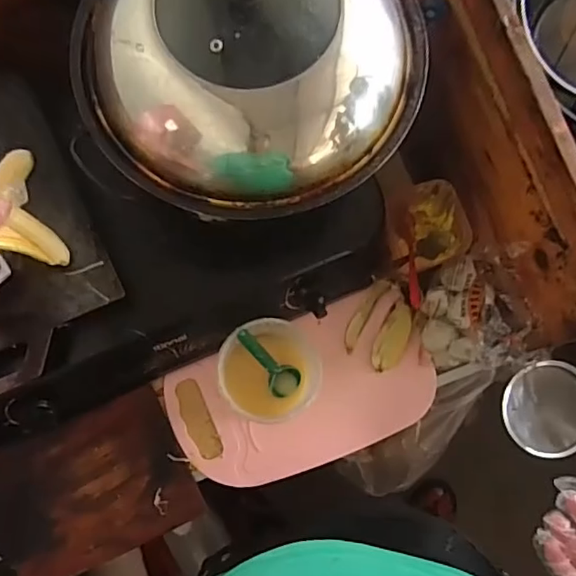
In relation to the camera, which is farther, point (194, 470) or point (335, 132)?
point (194, 470)

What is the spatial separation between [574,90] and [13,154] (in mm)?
632

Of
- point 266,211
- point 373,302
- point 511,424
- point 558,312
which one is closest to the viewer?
point 266,211

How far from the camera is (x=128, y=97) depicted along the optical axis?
0.542 meters

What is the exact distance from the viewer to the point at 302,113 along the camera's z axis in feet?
1.892

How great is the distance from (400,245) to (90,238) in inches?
14.64

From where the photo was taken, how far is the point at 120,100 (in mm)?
540

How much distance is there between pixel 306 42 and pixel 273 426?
42.1 cm

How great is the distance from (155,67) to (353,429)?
0.458 metres

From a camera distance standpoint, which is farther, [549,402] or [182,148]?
[549,402]

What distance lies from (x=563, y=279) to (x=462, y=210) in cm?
17.7

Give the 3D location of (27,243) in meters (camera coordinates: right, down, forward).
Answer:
(-0.249, -0.040, 0.534)

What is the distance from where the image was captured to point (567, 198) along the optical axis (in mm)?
533

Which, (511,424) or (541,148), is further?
(511,424)

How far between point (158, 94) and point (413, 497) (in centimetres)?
118.7

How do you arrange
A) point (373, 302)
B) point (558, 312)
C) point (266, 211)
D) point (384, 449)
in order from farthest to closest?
point (384, 449) > point (373, 302) > point (558, 312) > point (266, 211)

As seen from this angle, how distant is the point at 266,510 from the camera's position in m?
1.348

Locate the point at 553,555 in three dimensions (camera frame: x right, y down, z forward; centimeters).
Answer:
(22.6, 22.8, 45.6)

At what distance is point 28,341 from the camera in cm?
55.3

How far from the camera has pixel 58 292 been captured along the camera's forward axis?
1.844ft

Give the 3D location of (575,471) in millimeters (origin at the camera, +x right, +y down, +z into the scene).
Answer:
(670, 432, 1280)

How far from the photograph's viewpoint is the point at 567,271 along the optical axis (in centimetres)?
56.4

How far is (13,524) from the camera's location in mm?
627
